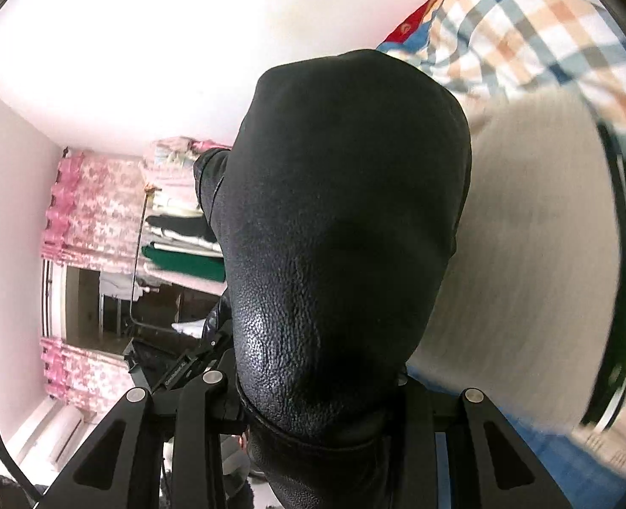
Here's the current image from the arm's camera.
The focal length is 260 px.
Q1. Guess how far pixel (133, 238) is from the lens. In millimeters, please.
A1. Approximately 2092 millimetres.

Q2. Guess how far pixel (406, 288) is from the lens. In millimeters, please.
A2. Approximately 74 millimetres.

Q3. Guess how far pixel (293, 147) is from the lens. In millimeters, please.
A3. Approximately 76 millimetres.

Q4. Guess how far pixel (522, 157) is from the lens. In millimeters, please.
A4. Approximately 242 millimetres.

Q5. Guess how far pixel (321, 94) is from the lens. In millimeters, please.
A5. Approximately 75 millimetres.

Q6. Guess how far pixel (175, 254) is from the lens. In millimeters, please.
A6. Approximately 1881 millimetres.

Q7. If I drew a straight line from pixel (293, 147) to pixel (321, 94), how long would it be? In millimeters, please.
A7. Approximately 21 millimetres.

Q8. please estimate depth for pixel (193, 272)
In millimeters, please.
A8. Approximately 1881 millimetres.

